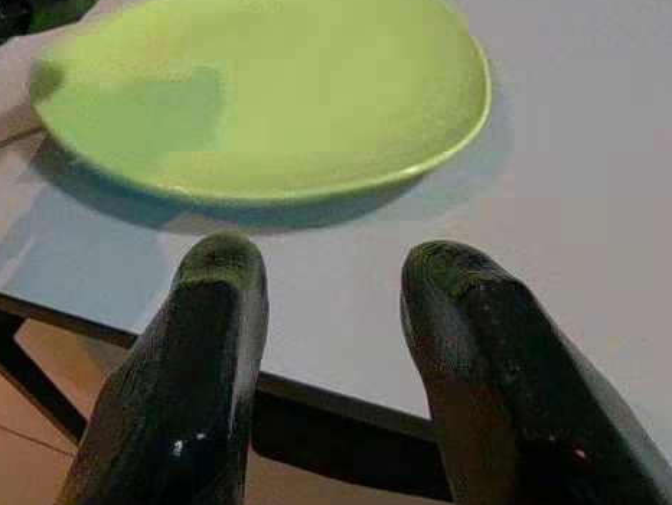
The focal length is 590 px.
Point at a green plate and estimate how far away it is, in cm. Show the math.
Position in the image: (205, 106)
Opposite edges: (53, 135), (474, 39)
Size in the image = sqrt((474 - 53)^2 + (135 - 39)^2) = 432 px
Actual size ≈ 20.5 cm
Depth = focal length * actual size / size in the image = 590 * 20.5 / 432 = 28.0 cm
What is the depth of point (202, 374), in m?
0.06
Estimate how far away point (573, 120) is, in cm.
24.5
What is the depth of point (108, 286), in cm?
22.3
